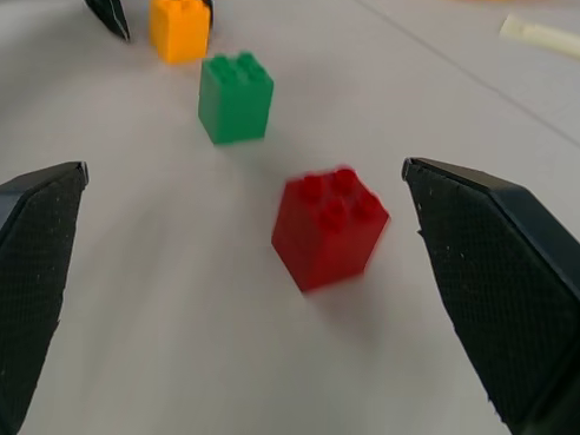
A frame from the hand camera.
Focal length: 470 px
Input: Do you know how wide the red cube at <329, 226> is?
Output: around 5.1 centimeters
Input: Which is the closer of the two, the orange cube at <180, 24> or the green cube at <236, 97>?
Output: the green cube
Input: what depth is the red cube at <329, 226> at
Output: around 18.1 centimeters
